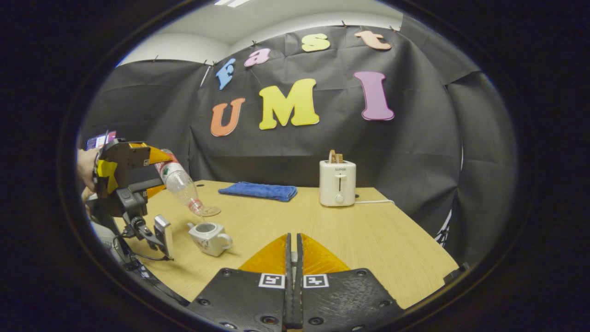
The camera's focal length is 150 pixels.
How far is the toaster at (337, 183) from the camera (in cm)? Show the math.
Real size ≈ 12.3 cm
Edges: (319, 183), (355, 183)
Apparent size = 355 − 319 = 36 px
Depth = focal length × real size ÷ apparent size = 150 × 12.3 ÷ 36 = 51.2 cm
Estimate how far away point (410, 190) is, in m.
0.547
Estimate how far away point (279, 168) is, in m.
0.782
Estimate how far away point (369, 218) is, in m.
0.371
